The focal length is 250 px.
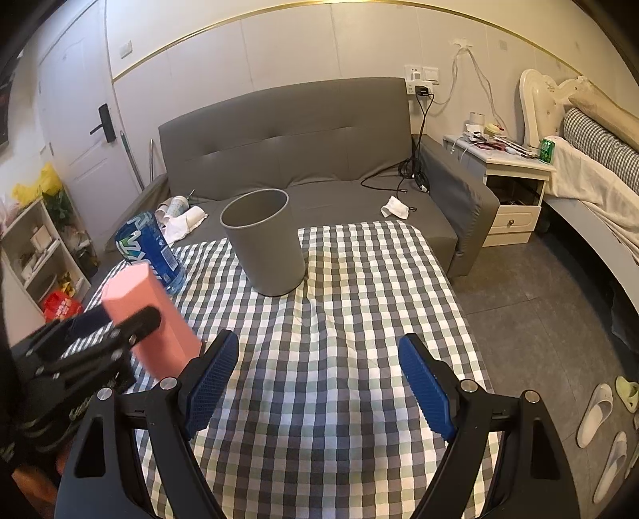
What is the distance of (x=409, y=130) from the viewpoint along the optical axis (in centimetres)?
87.0

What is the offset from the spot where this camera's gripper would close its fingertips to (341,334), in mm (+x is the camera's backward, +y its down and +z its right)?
(-92, 25, 19)

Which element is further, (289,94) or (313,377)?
(289,94)

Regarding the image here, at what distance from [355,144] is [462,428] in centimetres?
103.8

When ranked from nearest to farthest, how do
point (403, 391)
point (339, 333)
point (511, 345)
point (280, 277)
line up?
1. point (403, 391)
2. point (339, 333)
3. point (280, 277)
4. point (511, 345)

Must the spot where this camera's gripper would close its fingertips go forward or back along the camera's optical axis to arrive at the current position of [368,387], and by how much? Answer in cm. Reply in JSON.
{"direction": "forward", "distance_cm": 5.6}

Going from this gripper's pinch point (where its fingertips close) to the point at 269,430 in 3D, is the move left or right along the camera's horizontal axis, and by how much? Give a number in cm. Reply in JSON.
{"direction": "left", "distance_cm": 4.1}

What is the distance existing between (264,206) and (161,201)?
1057mm

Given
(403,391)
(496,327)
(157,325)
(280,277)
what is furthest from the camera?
(496,327)

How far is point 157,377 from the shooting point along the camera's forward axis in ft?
0.54

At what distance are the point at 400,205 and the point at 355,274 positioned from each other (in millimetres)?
513

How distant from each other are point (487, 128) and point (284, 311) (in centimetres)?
128.7

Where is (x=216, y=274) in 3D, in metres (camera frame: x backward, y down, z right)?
(-0.313, 0.008, -0.140)

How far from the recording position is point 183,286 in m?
0.31

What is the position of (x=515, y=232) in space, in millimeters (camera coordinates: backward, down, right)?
(-931, -177, 977)

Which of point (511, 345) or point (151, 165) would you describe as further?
point (151, 165)

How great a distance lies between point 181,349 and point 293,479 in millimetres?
137

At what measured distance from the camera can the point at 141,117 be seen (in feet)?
2.81

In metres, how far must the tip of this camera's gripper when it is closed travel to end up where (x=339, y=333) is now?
0.10

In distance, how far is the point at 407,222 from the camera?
0.71 metres

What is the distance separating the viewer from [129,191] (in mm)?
1140

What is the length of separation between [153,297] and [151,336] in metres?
0.03

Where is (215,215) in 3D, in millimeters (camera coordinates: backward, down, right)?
(-925, -214, -425)

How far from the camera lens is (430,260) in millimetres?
285

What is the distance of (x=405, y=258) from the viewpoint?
0.970 ft

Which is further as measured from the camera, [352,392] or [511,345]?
[511,345]

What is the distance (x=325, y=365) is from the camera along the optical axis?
201 millimetres
